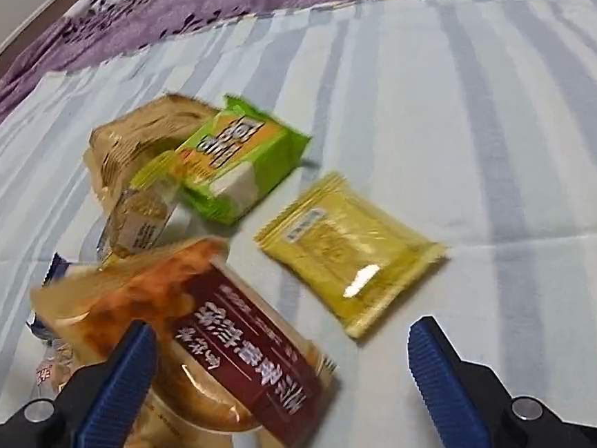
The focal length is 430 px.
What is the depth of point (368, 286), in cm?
16.9
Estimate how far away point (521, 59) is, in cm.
25.0
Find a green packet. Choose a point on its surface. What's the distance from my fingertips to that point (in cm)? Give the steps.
Where the fingertips would meet: pixel (286, 330), depth ≈ 12.9 cm
Green packet: pixel (243, 152), depth ≈ 22.7 cm
Forward = object depth - fingertip depth = 22.7 - 12.9 = 9.8 cm
Right of the fingertips ≈ -2.2 cm
Down from the fingertips ≈ -6.9 cm
Distance = √(forward² + right² + down²) = √(9.8² + (-2.2)² + (-6.9)²) = 12.2 cm
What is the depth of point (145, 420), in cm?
12.1
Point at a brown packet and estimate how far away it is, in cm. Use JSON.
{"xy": [240, 391], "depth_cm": 11.9}
